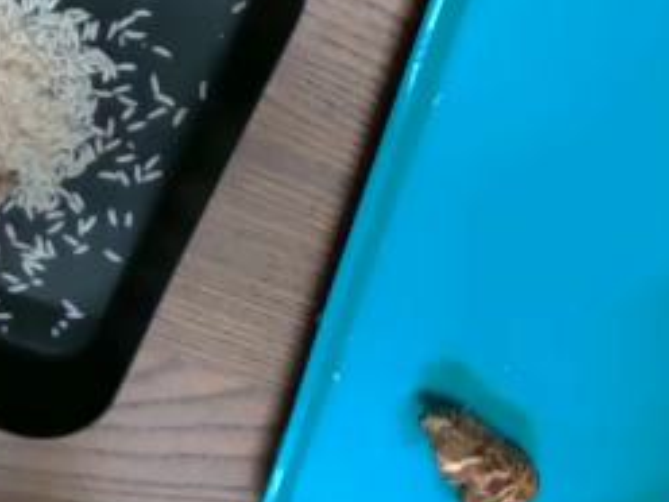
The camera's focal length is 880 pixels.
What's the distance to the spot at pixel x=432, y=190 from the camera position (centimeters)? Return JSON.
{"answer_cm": 32.2}
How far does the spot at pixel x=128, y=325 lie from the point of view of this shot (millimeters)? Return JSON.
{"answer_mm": 312}
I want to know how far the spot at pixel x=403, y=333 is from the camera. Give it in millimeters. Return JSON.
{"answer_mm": 342}
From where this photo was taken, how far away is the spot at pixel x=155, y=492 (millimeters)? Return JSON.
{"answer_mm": 351}
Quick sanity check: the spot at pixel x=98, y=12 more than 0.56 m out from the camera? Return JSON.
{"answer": false}
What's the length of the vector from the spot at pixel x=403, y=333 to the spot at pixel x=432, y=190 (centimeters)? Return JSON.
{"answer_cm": 5.8}
